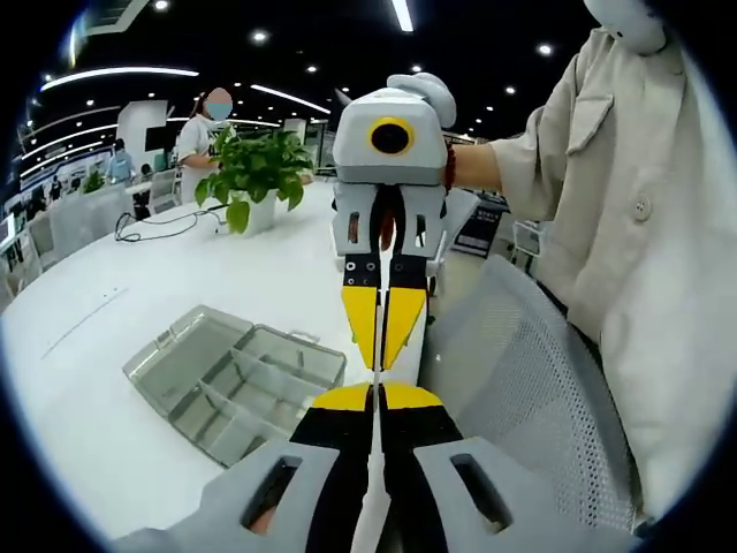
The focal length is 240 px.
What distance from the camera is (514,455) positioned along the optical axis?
0.428 ft

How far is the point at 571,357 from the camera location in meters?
0.136

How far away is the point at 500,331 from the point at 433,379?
0.348 ft

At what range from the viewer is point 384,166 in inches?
5.97

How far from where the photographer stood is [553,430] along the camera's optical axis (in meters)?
0.113

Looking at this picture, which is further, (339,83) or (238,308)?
(339,83)

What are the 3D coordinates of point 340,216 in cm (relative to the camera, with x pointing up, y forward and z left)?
(4.1, 16.2, 2.3)

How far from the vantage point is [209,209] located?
32.87 inches

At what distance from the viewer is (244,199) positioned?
564mm

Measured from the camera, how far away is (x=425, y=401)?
0.086 metres

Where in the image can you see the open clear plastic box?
(176,349)

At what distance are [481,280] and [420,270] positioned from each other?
203 mm

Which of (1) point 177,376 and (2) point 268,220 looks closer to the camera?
(1) point 177,376

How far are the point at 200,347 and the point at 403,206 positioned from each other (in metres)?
0.273

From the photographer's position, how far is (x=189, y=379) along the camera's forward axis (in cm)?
18.2

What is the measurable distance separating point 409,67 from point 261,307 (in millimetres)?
4651

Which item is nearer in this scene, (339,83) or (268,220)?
(268,220)

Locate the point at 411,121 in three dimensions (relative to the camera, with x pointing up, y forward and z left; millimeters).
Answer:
(90, 121, -22)
